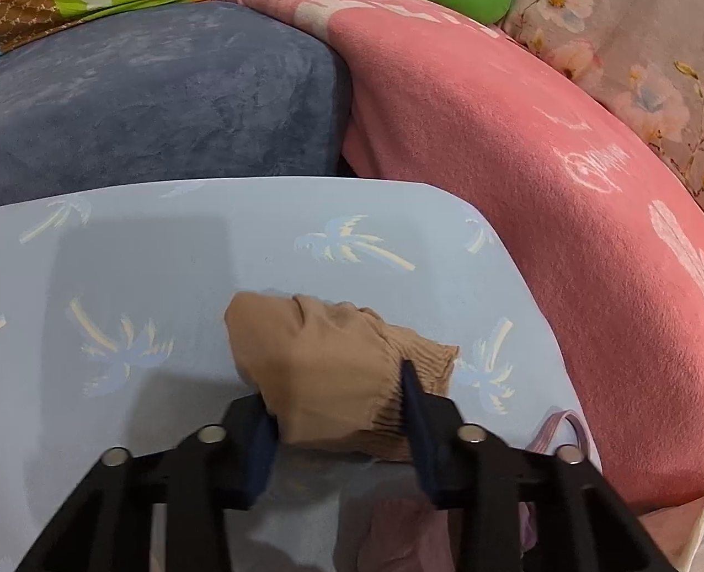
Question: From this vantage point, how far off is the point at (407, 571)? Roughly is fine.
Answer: about 3 in

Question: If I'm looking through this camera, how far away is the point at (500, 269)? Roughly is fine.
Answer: about 8 in

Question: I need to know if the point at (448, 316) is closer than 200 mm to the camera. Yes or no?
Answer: yes

